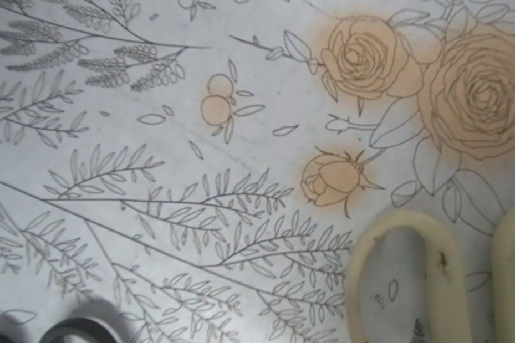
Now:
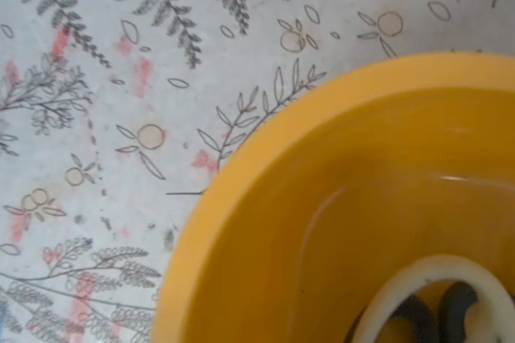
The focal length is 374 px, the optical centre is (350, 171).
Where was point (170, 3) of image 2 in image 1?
out of view
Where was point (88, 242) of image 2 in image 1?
out of view
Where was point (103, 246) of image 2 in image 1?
out of view
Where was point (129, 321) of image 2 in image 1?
out of view
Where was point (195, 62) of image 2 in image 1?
out of view
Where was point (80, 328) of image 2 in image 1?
out of view
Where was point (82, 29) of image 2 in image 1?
out of view
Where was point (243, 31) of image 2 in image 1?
out of view
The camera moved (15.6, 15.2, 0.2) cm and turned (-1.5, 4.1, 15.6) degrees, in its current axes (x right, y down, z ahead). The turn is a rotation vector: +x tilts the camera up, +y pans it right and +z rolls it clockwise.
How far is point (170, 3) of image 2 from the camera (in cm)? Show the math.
Match in image 1: out of view, so can't triangulate
Estimated depth ≈ 12.5 cm
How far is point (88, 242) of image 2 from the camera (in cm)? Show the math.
Match in image 1: out of view, so can't triangulate
Estimated depth ≈ 12.4 cm
